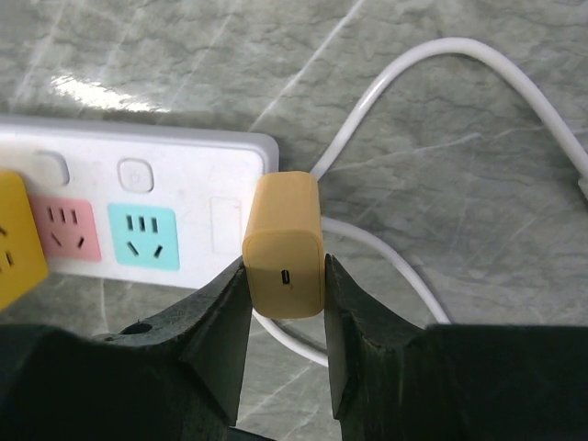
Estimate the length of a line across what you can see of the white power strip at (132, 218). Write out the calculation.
Real size ≈ 8.0 cm
Endpoints: (128, 280), (140, 125)
Size in the image = √((140 − 128)² + (280 − 125)²) = 155 px
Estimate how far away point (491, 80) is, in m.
0.166
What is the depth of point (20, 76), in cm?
18.4
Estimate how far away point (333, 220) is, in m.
0.202
